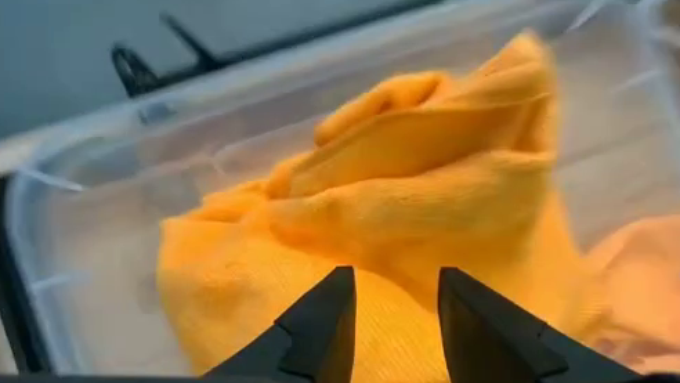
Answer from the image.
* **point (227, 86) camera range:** 32.0 cm
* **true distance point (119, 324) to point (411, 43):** 28.1 cm
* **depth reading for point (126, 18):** 32.2 cm
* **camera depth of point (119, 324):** 30.1 cm
